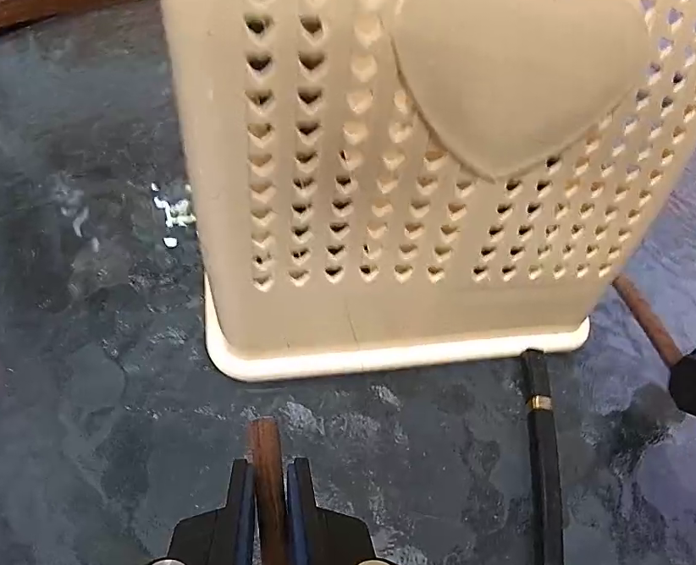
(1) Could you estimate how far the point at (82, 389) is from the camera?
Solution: 14.3 cm or so.
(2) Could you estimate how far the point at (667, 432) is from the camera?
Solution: 15.7 cm or so.
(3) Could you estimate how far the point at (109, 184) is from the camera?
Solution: 21.6 cm or so.
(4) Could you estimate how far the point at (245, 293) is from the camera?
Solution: 12.9 cm or so.
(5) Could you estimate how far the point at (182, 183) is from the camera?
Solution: 22.0 cm or so.
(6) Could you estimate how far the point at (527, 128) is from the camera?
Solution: 10.2 cm or so.
